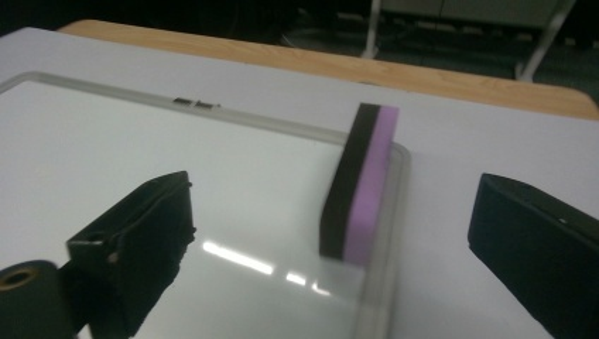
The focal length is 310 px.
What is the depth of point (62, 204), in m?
0.230
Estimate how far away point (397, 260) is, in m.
0.200
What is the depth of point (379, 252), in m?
0.194
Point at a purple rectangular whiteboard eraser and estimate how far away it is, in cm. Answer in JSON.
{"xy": [355, 199], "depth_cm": 16.1}
